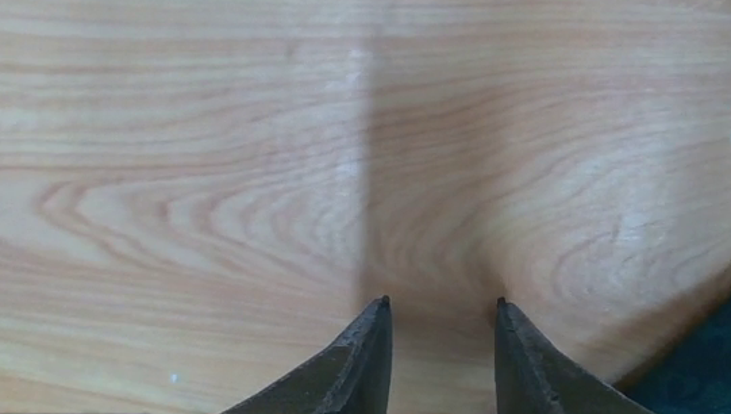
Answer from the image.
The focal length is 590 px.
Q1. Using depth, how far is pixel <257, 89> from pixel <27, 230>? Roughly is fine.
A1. 7 cm

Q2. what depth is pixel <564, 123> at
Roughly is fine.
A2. 13 cm

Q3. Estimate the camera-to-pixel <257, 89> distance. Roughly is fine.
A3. 14 cm

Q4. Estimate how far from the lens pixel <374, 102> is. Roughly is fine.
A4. 13 cm

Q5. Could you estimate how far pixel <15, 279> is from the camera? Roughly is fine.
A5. 17 cm

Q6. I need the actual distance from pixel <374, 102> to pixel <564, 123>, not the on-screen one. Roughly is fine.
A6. 4 cm

